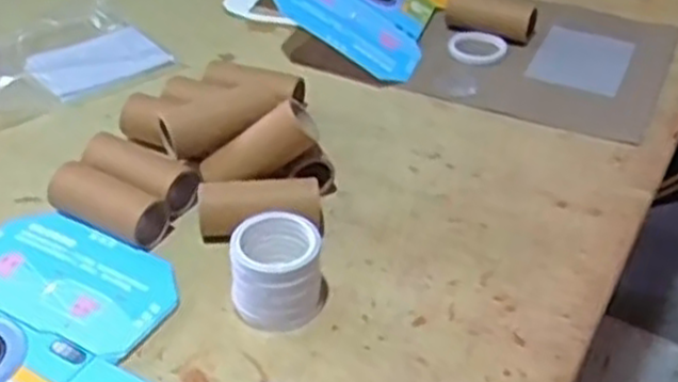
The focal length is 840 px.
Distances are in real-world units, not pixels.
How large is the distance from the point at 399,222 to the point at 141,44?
0.961ft

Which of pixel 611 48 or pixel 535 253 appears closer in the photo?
pixel 535 253

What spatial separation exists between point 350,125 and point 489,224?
0.134 m

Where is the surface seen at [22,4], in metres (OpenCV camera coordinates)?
(-0.282, -0.166, 0.732)

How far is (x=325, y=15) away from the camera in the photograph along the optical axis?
666 mm

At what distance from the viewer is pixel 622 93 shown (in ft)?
2.148

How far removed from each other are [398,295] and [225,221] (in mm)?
111

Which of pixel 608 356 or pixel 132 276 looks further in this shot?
pixel 608 356

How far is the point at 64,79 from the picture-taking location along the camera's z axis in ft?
2.114

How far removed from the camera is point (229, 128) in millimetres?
546

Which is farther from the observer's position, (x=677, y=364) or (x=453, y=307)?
(x=677, y=364)

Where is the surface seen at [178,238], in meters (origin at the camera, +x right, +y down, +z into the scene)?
(-0.098, 0.029, 0.512)

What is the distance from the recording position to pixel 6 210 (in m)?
0.526

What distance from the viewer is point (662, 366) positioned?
1025 millimetres

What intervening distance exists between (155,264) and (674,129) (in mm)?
394

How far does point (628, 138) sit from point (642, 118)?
1.42 inches

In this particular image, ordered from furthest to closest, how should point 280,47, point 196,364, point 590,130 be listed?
point 280,47, point 590,130, point 196,364

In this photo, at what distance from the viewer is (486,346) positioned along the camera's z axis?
17.79 inches

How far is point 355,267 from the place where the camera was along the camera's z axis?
0.495m

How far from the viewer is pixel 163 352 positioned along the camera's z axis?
1.444ft

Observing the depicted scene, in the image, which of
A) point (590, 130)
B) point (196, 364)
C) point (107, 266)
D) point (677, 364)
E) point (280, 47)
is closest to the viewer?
point (196, 364)

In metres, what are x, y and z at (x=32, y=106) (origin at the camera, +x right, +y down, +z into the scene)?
(-0.230, -0.063, 0.619)

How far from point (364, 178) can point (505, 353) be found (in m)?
0.167
